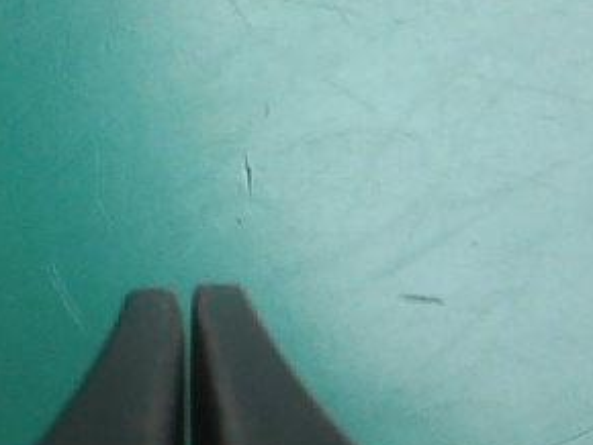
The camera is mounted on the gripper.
[request] Say the depth of the spot at pixel (553, 301).
[reply] About 0.250 m.
[request] Say the depth of the spot at pixel (15, 131).
[reply] About 0.247 m.
[request] Say the depth of the spot at pixel (536, 217).
[reply] About 0.252 m.
[request] Say the depth of the spot at pixel (579, 245).
[reply] About 0.252 m.
[request] Say the depth of the spot at pixel (461, 152).
[reply] About 0.252 m.
[request] Say the depth of the spot at pixel (252, 117).
[reply] About 0.251 m.
[request] Work out how far the spot at pixel (369, 417) is from the camera's viewpoint.
[reply] About 0.246 m.
